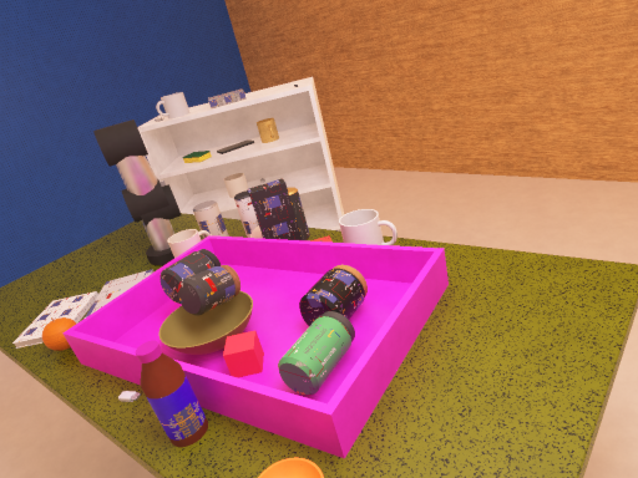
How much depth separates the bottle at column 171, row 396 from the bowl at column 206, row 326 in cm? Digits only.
29.2

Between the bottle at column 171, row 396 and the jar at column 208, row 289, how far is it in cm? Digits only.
24.0

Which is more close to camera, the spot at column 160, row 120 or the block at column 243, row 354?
block at column 243, row 354

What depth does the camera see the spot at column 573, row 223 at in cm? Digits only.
216.4

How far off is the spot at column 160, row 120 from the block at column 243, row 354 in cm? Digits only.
127.2

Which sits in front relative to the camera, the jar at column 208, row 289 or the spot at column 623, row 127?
jar at column 208, row 289

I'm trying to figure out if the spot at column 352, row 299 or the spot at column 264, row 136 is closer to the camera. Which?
spot at column 352, row 299

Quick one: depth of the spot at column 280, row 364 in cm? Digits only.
64.7

